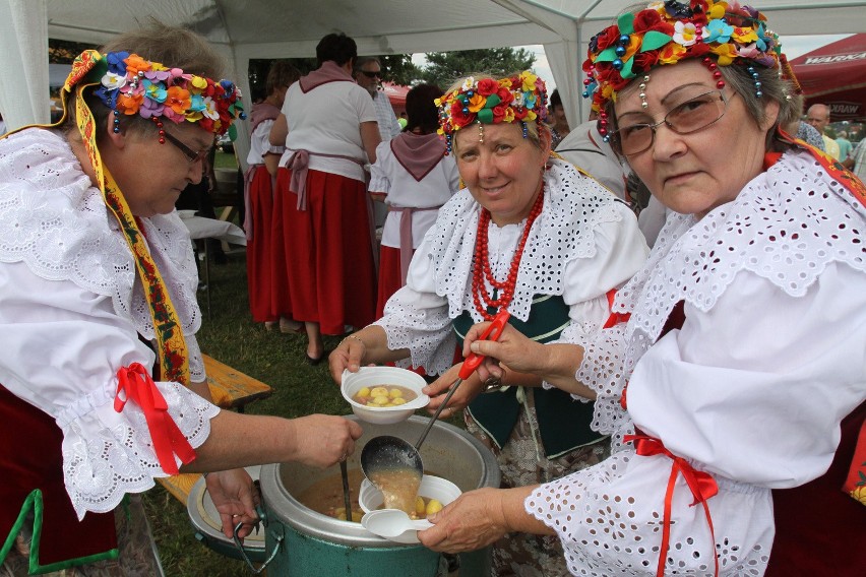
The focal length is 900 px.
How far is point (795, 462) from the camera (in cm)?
88.4
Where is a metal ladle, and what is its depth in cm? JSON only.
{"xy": [399, 447], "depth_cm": 125.5}
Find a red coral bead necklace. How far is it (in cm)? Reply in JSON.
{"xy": [487, 271], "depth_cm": 145.4}
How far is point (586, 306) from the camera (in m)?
1.347
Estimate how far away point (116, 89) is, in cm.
109.7
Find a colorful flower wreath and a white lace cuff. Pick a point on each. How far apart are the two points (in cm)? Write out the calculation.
Colorful flower wreath: at (166, 92), depth ≈ 110.6 cm
White lace cuff: at (122, 445), depth ≈ 100.0 cm
Gap in the image plane ≈ 41.7 cm
Depth gap = 110.6 - 100.0 = 10.6 cm
Distance = √(gap in the image plane² + depth gap²) = √(41.7² + 10.6²) = 43.0 cm
